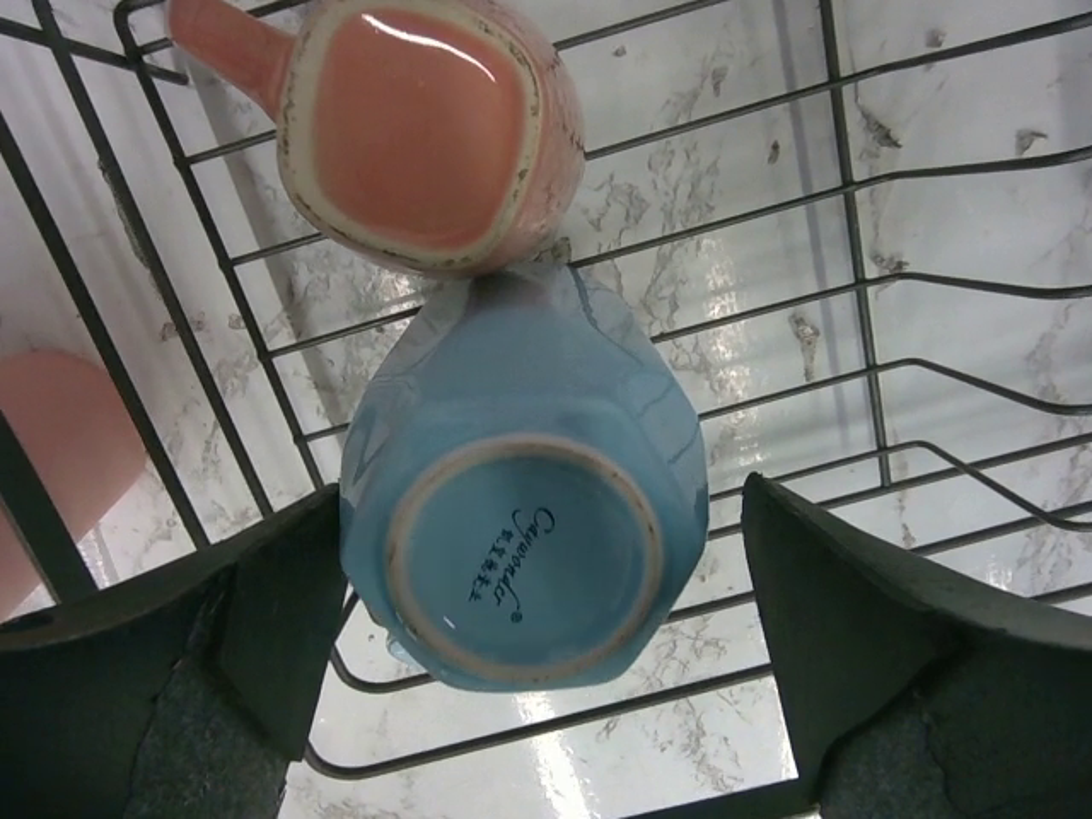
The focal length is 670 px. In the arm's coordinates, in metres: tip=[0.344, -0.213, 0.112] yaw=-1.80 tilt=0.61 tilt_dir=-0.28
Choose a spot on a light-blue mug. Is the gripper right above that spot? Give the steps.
Light-blue mug: at (524, 487)
Going straight down, the gripper lands at: (548, 495)
Error right in the picture ≈ -0.005 m
Error up in the picture ≈ 0.018 m
Picture right, in the arm's axes = (cos(yaw), sin(yaw)) = (cos(-1.80), sin(-1.80)) = (-0.227, -0.974)
Picture up, in the arm's axes = (-sin(yaw), cos(yaw)) = (0.974, -0.227)
Move = error right × picture right + error up × picture up = -0.005 × (-0.227, -0.974) + 0.018 × (0.974, -0.227) = (0.019, 0.001) m
Target = tip + move = (0.344, -0.213) + (0.019, 0.001) = (0.363, -0.212) m
Length of the move = √(0.019² + 0.001²) = 0.019 m
Lined up (within 0.02 m)? 0.019 < 0.02, so yes
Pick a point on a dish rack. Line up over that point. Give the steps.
Dish rack: at (28, 504)
Going straight down, the gripper lands at: (548, 495)
Error right in the picture ≈ -0.103 m
Error up in the picture ≈ 0.007 m
Picture right, in the arm's axes = (cos(yaw), sin(yaw)) = (cos(-1.80), sin(-1.80)) = (-0.227, -0.974)
Picture up, in the arm's axes = (-sin(yaw), cos(yaw)) = (0.974, -0.227)
Move = error right × picture right + error up × picture up = -0.103 × (-0.227, -0.974) + 0.007 × (0.974, -0.227) = (0.030, 0.099) m
Target = tip + move = (0.344, -0.213) + (0.030, 0.099) = (0.374, -0.114) m
Length of the move = √(0.030² + 0.099²) = 0.103 m
Lined up already (within 0.02 m)? 0.103 ≥ 0.02, so no
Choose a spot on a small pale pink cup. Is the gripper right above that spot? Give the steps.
Small pale pink cup: at (430, 123)
Going straight down, the gripper lands at: (548, 495)
Error right in the picture ≈ -0.019 m
Error up in the picture ≈ 0.075 m
Picture right, in the arm's axes = (cos(yaw), sin(yaw)) = (cos(-1.80), sin(-1.80)) = (-0.227, -0.974)
Picture up, in the arm's axes = (-sin(yaw), cos(yaw)) = (0.974, -0.227)
Move = error right × picture right + error up × picture up = -0.019 × (-0.227, -0.974) + 0.075 × (0.974, -0.227) = (0.077, 0.001) m
Target = tip + move = (0.344, -0.213) + (0.077, 0.001) = (0.421, -0.212) m
Length of the move = √(0.077² + 0.001²) = 0.077 m
Lined up (within 0.02 m)? 0.077 ≥ 0.02, so no
